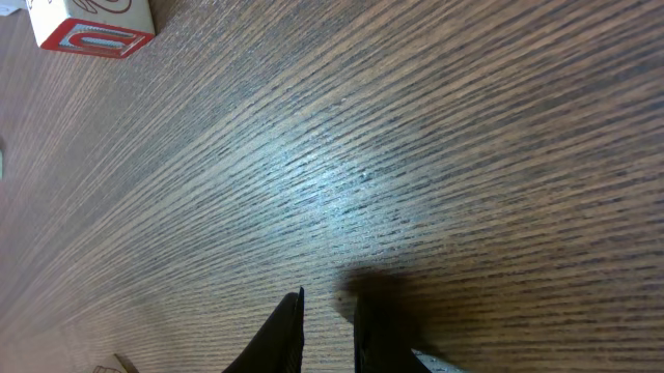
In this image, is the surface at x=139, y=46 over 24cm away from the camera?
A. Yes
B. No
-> B.
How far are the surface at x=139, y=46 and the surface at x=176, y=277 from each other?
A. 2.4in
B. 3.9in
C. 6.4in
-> B.
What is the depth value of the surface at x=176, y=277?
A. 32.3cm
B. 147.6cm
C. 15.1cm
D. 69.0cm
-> C.
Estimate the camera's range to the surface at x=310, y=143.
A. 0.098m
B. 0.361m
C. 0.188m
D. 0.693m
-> A.
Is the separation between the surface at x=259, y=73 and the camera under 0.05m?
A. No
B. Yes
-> A.
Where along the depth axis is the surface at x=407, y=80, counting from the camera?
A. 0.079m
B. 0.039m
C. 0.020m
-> A.
